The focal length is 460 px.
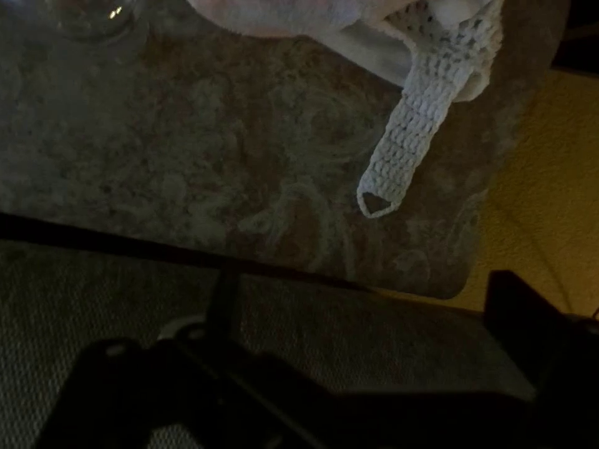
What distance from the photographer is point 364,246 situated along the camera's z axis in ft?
1.35

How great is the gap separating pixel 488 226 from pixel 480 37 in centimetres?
83.2

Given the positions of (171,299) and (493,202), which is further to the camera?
(493,202)

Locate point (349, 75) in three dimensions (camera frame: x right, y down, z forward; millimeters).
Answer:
(41, -122, 379)

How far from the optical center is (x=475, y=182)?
439 mm

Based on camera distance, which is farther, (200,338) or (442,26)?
(442,26)

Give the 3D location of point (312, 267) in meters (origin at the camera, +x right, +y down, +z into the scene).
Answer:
(0.011, 0.037, 0.397)

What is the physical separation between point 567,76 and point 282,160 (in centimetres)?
100.3

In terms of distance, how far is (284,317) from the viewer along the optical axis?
0.31m

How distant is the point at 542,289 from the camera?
3.964 ft

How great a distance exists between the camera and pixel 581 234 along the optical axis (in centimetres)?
120.2

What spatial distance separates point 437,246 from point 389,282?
2.28 inches

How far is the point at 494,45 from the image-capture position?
0.38m

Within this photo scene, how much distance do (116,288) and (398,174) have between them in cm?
24.9

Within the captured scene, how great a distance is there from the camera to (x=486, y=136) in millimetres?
432

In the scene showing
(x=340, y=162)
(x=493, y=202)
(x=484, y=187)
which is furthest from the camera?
(x=493, y=202)

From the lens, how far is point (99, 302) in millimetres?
264

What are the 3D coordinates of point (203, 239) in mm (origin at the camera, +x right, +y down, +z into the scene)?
(-77, 12, 362)

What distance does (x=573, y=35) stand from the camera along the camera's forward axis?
0.71 meters

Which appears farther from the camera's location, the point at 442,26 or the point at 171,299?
the point at 442,26

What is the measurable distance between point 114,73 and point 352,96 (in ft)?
0.61

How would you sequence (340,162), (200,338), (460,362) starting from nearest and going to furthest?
1. (200,338)
2. (460,362)
3. (340,162)
